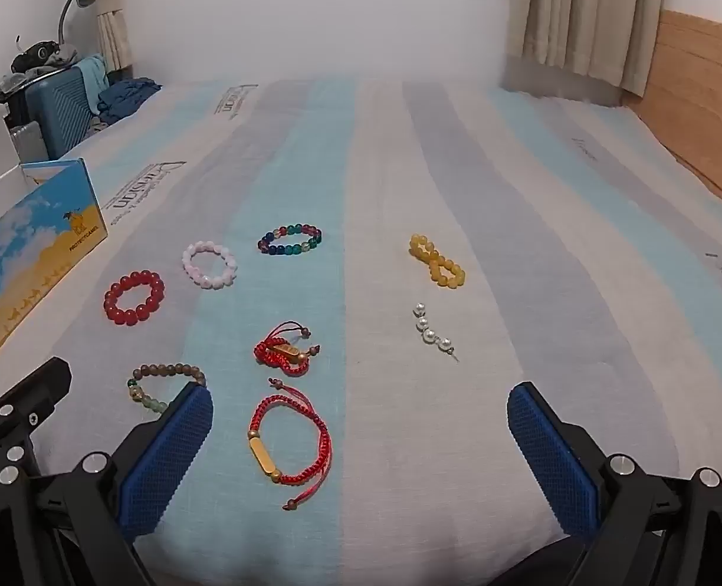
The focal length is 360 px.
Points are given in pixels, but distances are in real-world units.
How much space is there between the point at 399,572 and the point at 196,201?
1.709ft

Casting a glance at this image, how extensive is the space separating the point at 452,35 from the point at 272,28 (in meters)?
0.637

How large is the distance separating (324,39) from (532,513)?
1.362m

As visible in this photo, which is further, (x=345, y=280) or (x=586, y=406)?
(x=345, y=280)

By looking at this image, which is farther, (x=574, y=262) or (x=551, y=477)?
(x=574, y=262)

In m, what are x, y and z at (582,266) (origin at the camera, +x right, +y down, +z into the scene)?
(0.283, -0.033, 0.404)

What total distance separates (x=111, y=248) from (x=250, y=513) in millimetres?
378

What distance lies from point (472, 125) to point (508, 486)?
2.837 ft

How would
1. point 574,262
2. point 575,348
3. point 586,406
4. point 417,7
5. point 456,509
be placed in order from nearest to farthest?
point 456,509, point 586,406, point 575,348, point 574,262, point 417,7

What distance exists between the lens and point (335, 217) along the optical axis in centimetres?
46.1

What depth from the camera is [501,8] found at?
0.937 m

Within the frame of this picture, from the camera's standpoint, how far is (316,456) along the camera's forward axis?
0.764 feet

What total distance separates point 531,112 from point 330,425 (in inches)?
44.56

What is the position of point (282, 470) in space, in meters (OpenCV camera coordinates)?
(-0.054, 0.121, 0.223)

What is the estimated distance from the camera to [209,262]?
38.1cm

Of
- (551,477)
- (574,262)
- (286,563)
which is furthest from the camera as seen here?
(574,262)

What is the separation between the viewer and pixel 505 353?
0.304 metres

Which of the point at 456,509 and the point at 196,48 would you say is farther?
the point at 196,48

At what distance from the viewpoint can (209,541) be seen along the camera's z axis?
180 mm

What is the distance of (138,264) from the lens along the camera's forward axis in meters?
0.373

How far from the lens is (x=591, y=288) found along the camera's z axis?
37.1 centimetres

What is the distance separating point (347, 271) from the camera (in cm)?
37.8

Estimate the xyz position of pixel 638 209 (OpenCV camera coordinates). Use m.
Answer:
(0.552, -0.164, 0.556)
